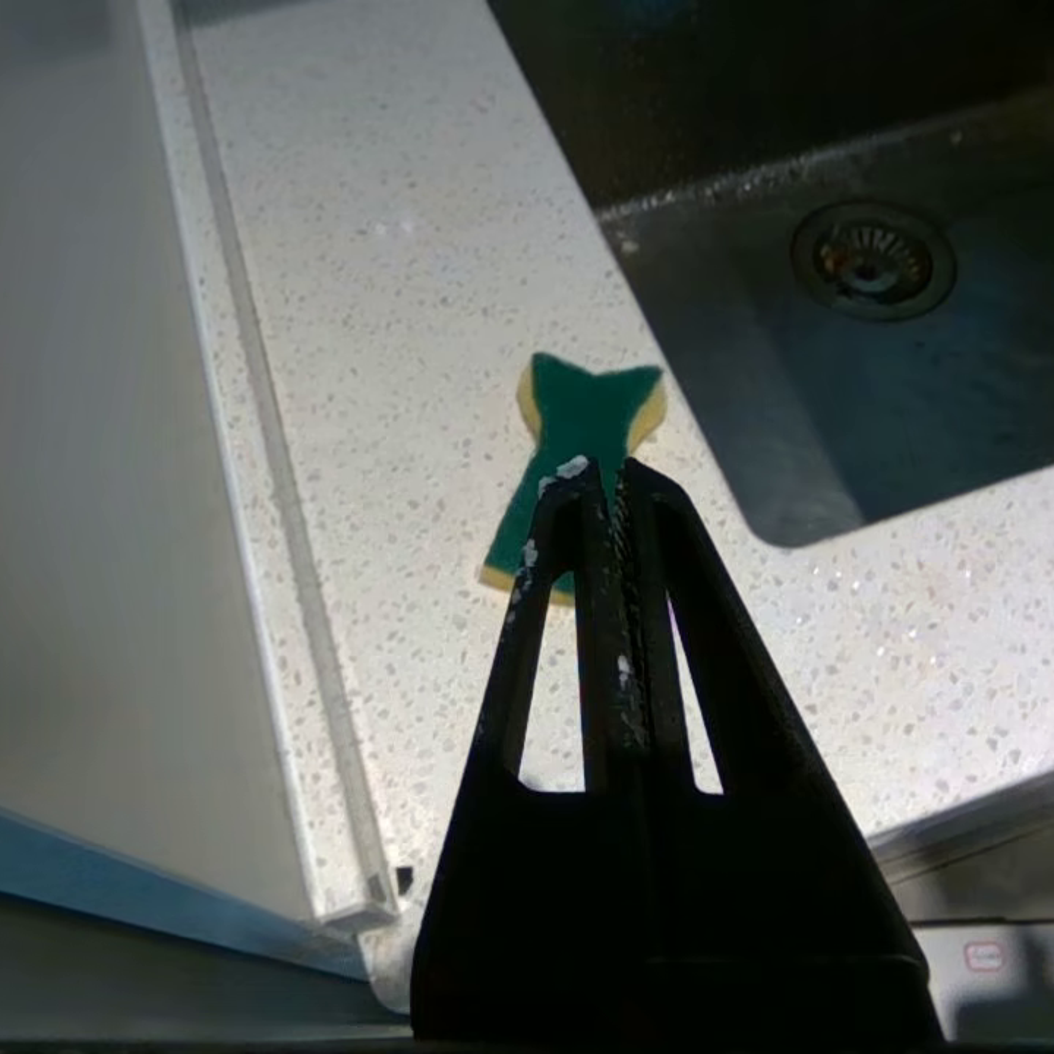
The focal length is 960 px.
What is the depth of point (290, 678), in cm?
27.9
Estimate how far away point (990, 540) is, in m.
0.340
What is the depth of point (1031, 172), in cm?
73.0
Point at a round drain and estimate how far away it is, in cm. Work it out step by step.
Position in the image: (874, 261)
Edges: (795, 235), (950, 287)
Size in the image = √((950 - 795)² + (287 - 235)²) = 163 px
Actual size ≈ 11.8 cm
Depth = focal length × actual size / size in the image = 960 × 11.8 / 163 = 69.5 cm
